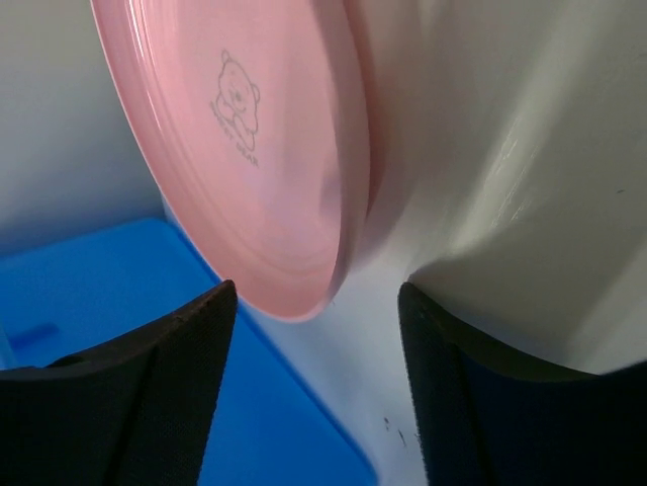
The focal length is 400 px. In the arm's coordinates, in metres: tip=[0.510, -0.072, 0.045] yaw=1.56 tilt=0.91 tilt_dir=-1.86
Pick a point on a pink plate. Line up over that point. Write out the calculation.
Pink plate: at (241, 91)
Spot straight below the gripper: (364, 264)
Error right in the image ≈ -0.071 m
Error up in the image ≈ 0.054 m
Image right, in the arm's axes = (cos(yaw), sin(yaw)) = (cos(1.56), sin(1.56)) = (0.011, 1.000)
Image up, in the arm's axes = (-sin(yaw), cos(yaw)) = (-1.000, 0.011)
Move = error right × image right + error up × image up = -0.071 × (0.011, 1.000) + 0.054 × (-1.000, 0.011) = (-0.055, -0.070) m
Goal = tip + move = (0.510, -0.072) + (-0.055, -0.070) = (0.455, -0.142) m
Length of the move = √((-0.055)² + (-0.070)²) = 0.089 m
Lined up before moving (within 0.02 m)? 0.089 ≥ 0.02, so no
